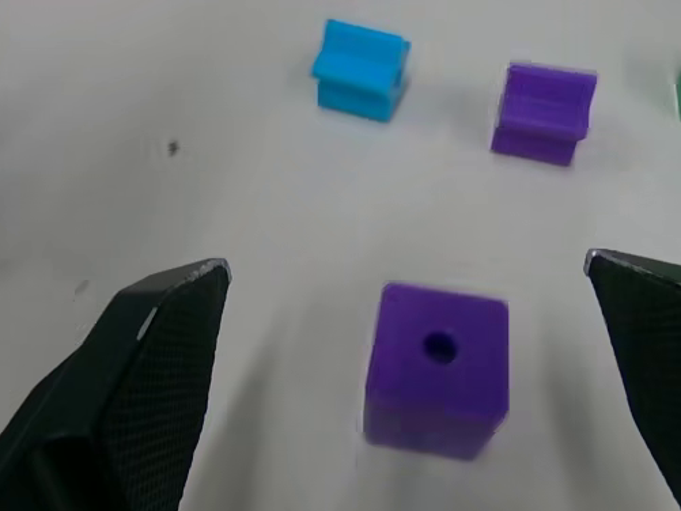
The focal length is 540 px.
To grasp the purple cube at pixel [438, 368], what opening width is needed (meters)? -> I'd say 0.028 m.
